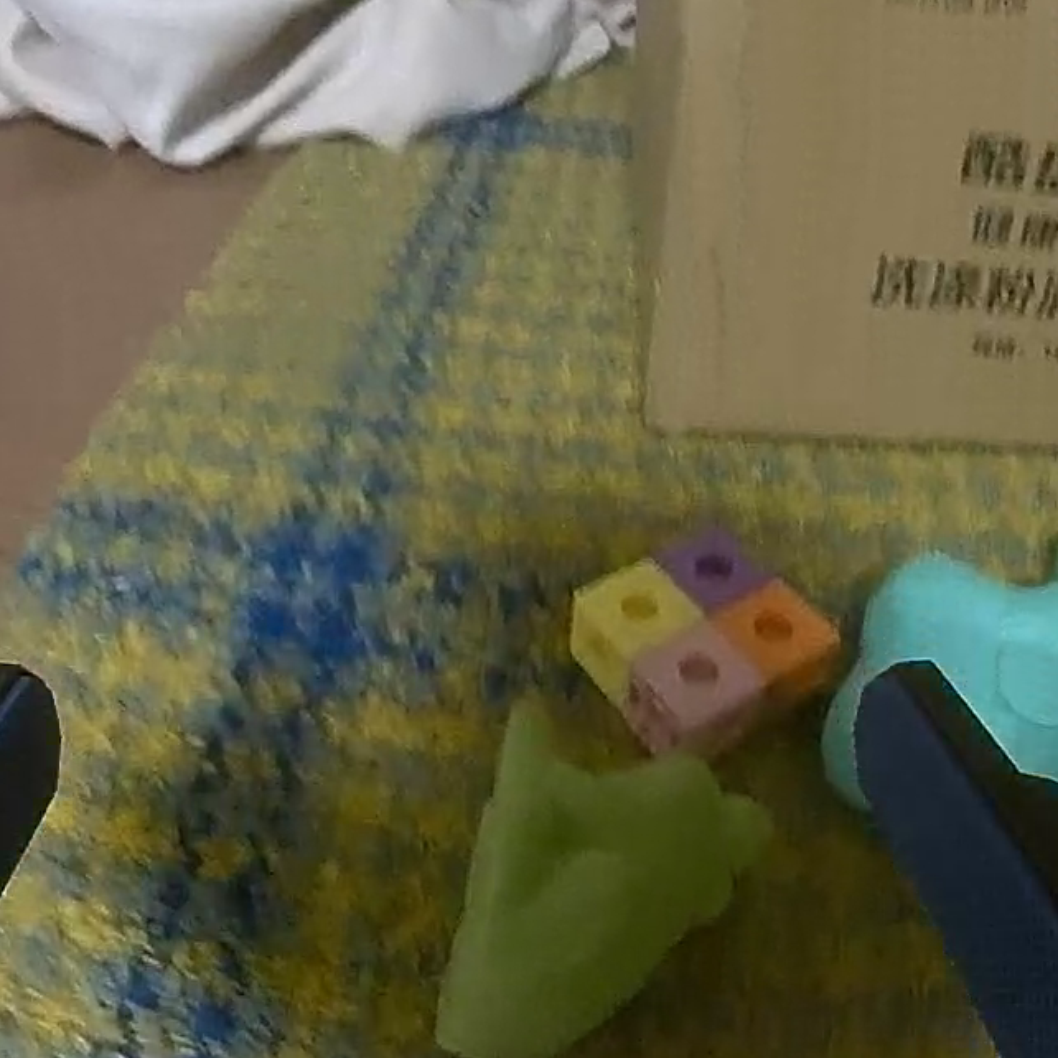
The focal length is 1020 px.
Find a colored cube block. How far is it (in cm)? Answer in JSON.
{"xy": [628, 610], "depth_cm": 20.0}
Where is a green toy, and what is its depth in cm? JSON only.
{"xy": [592, 870], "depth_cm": 12.7}
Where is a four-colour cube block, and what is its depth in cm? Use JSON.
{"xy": [701, 648], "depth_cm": 19.1}
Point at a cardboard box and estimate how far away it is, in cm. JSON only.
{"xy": [1004, 142], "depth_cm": 20.2}
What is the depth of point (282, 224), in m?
0.378
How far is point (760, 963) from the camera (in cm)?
15.4
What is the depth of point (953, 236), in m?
0.219
